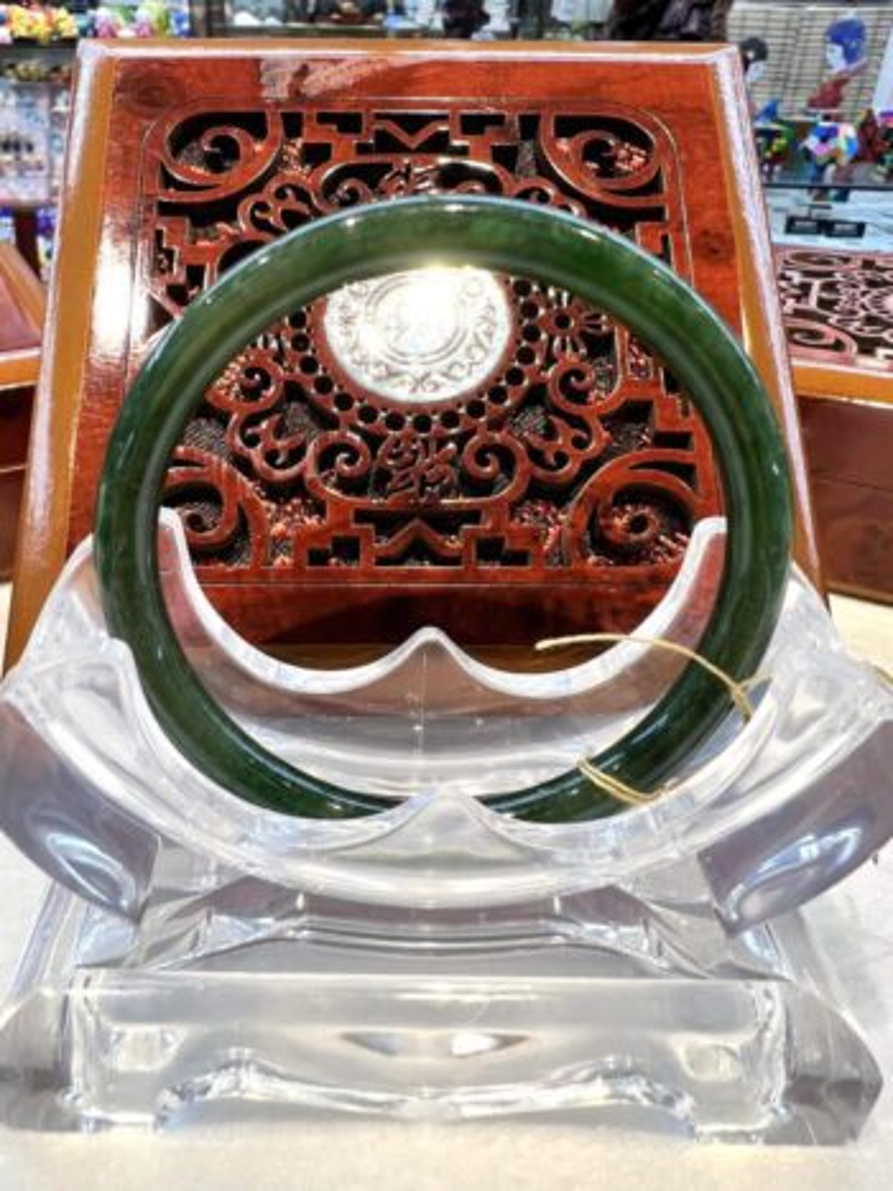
I'd like to know the distance between the round white medallion located at x=419, y=332 and the green jade bangle located at x=391, y=253. 6.6cm
Depth ordering question: the spot at x=590, y=710 in front of the green jade bangle relative to the camera? True or false? false
which one closer to camera, the spot at x=320, y=274 or the round white medallion? the spot at x=320, y=274
what's the real distance the spot at x=320, y=274 to the spot at x=103, y=745 5.6cm
the depth at the spot at x=702, y=128? 27.1cm
What is the direct line distance between the spot at x=702, y=128 and the spot at x=590, y=710? 9.1cm
How far from the camera would you say the spot at x=103, y=745 is? 20.0cm
